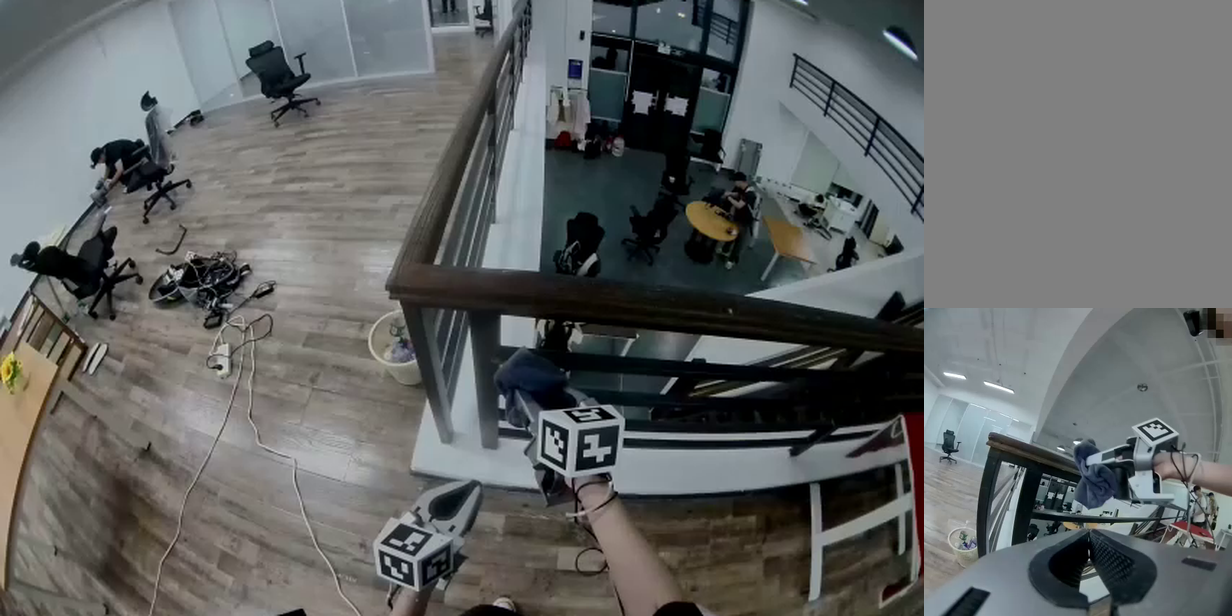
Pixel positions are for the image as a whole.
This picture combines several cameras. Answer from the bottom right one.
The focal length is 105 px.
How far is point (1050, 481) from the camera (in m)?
8.315
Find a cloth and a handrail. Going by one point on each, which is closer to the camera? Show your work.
Cloth: pixel (1095, 480), depth ≈ 20.8 cm
Handrail: pixel (1030, 448), depth ≈ 34.5 cm
Comparison: 20.8 < 34.5
Answer: cloth
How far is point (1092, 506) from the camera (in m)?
0.229
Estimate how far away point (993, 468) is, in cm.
29.6
